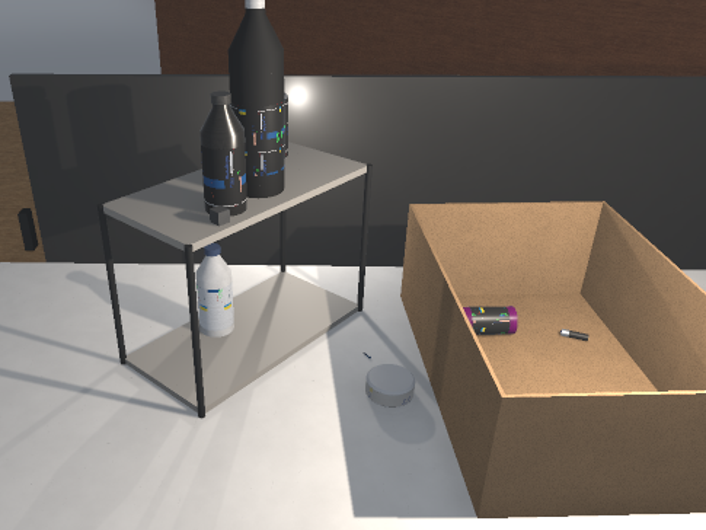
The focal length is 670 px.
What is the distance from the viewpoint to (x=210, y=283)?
1233 millimetres

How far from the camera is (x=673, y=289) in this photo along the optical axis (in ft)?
3.936

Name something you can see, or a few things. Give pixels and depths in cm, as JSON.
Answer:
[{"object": "can", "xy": [390, 385], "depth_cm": 116.3}, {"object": "bottle", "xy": [259, 98], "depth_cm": 103.8}]

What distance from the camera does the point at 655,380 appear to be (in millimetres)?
1253

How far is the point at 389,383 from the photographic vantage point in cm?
116.6

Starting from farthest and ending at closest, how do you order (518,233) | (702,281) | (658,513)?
(702,281), (518,233), (658,513)

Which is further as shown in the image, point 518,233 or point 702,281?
point 702,281

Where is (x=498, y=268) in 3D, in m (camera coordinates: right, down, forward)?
(0.308, 0.008, 1.478)

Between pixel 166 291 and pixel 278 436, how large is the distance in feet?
1.704

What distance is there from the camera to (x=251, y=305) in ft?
4.600

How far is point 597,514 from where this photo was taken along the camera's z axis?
990mm

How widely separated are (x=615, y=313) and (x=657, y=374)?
0.172 metres

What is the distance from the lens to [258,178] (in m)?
1.101

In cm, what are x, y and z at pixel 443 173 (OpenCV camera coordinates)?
(23.4, -24.0, 181.0)

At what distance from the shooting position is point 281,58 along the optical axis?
103.8 centimetres

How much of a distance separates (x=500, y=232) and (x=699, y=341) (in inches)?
17.05

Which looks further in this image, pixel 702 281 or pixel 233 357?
pixel 702 281

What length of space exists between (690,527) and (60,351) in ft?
3.542
